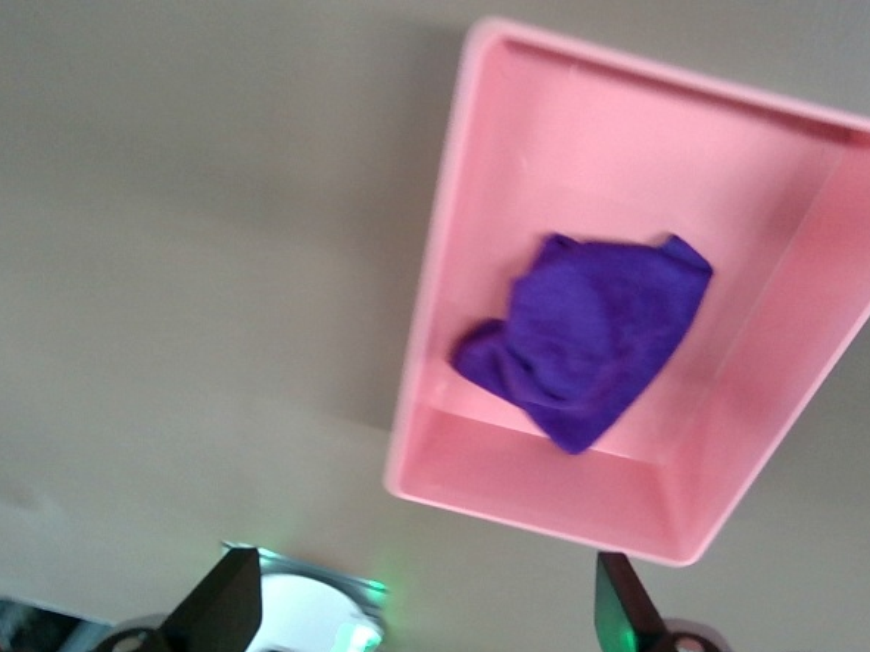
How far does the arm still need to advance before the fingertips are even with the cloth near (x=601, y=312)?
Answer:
about 9.5 inches
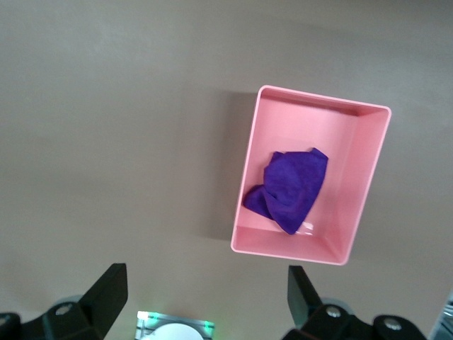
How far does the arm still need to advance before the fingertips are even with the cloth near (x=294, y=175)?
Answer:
about 15.9 inches
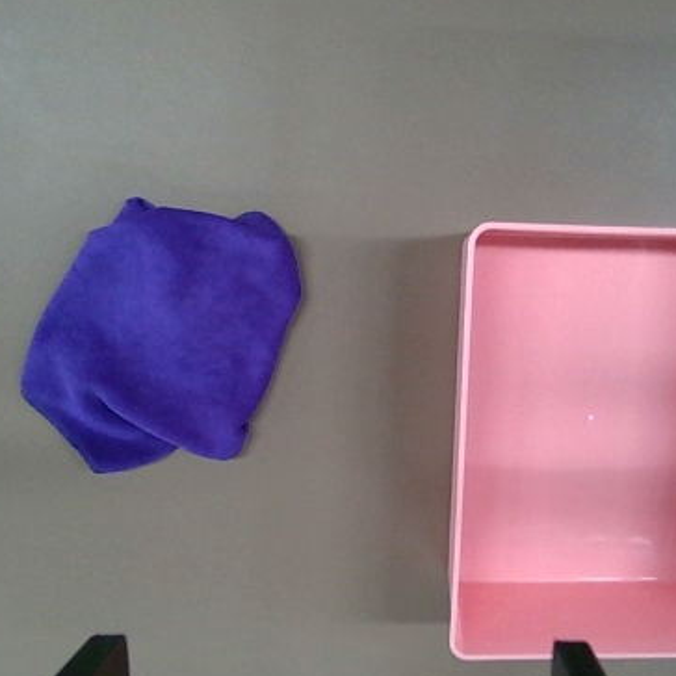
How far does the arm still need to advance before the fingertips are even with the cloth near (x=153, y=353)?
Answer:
about 15.9 inches
